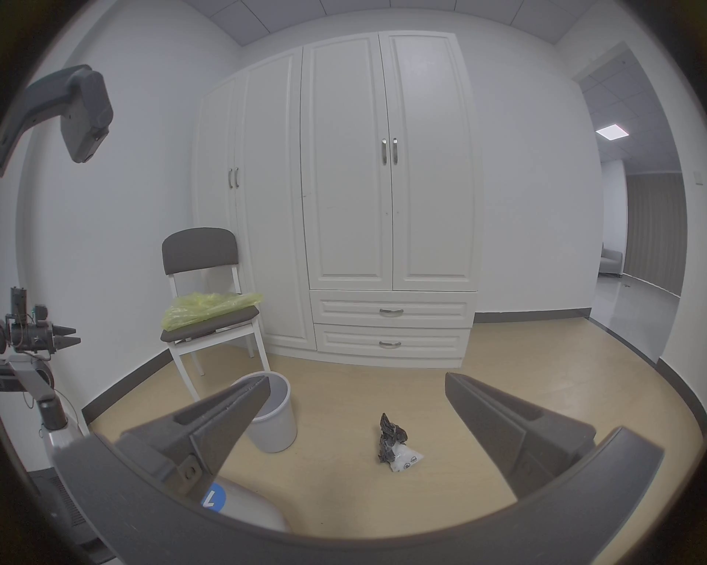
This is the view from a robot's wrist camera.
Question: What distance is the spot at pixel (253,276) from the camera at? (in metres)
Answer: 0.972 metres

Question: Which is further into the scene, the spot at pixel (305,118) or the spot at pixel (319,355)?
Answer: the spot at pixel (319,355)

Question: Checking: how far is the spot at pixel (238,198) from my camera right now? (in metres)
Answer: 0.859 metres

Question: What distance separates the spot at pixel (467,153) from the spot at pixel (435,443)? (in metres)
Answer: 1.139 metres

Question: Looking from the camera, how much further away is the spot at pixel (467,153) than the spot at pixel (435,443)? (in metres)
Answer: 0.096 metres

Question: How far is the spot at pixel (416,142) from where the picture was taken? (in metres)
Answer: 0.659 metres

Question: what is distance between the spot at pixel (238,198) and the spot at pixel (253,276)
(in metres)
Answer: 0.429 metres

